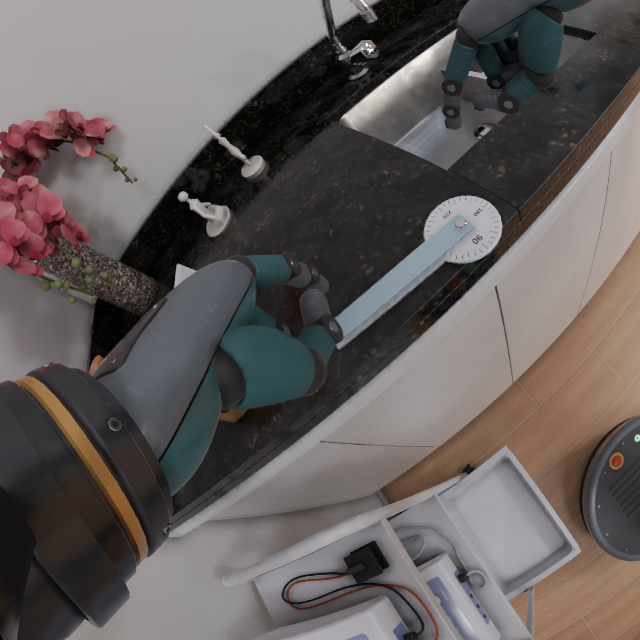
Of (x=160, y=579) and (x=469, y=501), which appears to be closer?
(x=160, y=579)

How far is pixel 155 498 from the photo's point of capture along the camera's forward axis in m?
0.057

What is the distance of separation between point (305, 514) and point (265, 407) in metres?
0.590

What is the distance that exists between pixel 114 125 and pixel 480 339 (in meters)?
0.770

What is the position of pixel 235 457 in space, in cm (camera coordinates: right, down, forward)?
(-9.9, 16.1, 34.3)

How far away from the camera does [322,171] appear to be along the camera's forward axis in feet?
1.465

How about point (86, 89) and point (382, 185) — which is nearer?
point (382, 185)

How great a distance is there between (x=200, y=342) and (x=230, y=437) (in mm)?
310

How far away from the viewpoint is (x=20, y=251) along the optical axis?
0.278m

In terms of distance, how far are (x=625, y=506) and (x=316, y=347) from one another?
1.032m

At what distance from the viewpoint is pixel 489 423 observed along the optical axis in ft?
3.314

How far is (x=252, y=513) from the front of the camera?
1.958 feet

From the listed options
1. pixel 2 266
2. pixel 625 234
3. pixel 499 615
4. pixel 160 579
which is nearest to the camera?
pixel 160 579

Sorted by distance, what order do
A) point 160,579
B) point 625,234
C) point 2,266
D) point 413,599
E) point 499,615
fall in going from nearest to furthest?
point 413,599 < point 160,579 < point 499,615 < point 2,266 < point 625,234

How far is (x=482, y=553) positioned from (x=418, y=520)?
423 mm

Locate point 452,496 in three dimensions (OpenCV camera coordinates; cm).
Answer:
(40.7, 54.2, 82.6)

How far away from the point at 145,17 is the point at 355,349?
700mm

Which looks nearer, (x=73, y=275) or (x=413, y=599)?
(x=413, y=599)

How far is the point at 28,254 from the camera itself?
29.0 centimetres

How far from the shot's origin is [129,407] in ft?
0.219

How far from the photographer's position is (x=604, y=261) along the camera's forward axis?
656 millimetres

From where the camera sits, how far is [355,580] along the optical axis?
33.4cm

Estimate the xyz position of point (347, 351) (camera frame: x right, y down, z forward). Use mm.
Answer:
(27, 31, 310)
